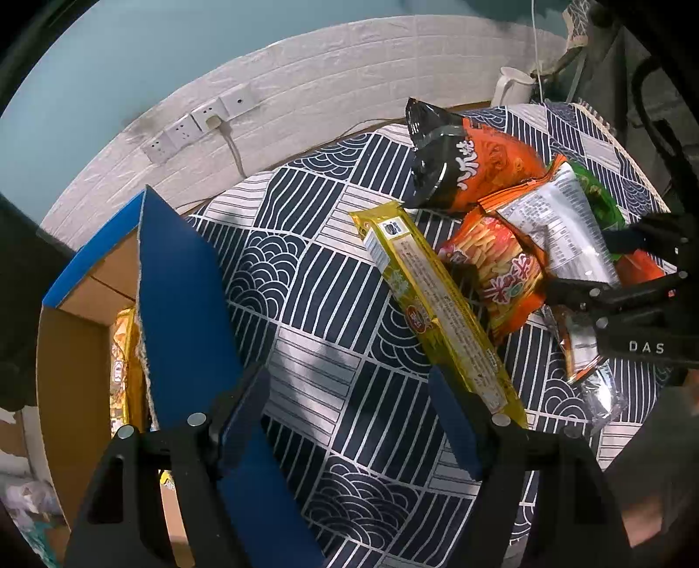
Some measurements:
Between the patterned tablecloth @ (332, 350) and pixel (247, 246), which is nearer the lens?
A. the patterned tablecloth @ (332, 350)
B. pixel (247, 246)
A
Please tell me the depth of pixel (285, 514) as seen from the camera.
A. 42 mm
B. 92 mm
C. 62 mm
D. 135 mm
D
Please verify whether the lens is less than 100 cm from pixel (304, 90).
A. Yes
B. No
A
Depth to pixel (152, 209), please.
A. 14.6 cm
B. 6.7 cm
A
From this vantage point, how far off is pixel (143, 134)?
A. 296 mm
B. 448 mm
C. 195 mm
B
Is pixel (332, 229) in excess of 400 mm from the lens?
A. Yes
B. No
B
